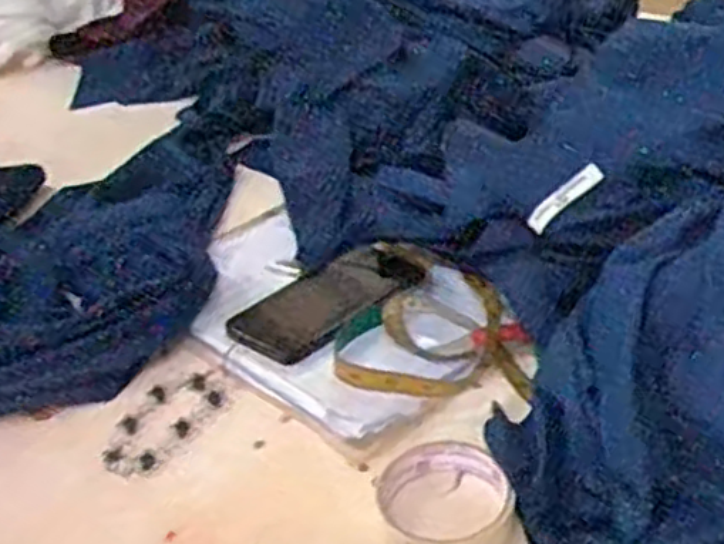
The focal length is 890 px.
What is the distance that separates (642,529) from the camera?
1.659 ft

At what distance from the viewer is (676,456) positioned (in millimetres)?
525

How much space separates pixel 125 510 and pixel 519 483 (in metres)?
0.251

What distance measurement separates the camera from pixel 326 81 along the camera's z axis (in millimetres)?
990

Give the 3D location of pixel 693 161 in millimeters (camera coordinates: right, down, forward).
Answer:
(232, -77, 614)

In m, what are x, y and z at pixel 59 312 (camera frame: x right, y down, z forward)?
(-0.297, 0.040, 0.889)

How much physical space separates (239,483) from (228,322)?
15.2 cm

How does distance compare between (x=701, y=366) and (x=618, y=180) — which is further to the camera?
(x=618, y=180)

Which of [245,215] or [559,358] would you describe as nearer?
[559,358]

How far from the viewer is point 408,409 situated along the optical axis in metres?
0.614

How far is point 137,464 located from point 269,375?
110 millimetres

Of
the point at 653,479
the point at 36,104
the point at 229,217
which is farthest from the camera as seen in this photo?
the point at 36,104

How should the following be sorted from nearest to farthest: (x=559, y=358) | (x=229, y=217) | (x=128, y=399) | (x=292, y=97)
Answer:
(x=559, y=358) → (x=128, y=399) → (x=229, y=217) → (x=292, y=97)

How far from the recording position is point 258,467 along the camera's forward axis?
605mm

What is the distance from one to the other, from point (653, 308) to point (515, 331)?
124 mm

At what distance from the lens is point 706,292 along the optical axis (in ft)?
1.814

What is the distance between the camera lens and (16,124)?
1151 millimetres

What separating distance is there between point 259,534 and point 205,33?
2.585ft

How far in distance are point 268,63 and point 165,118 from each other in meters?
0.142

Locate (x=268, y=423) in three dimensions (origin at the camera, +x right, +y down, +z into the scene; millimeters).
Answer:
(-66, 108, 636)

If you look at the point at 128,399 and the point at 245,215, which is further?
the point at 245,215

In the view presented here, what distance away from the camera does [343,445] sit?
0.601 m

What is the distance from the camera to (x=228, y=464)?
609 mm
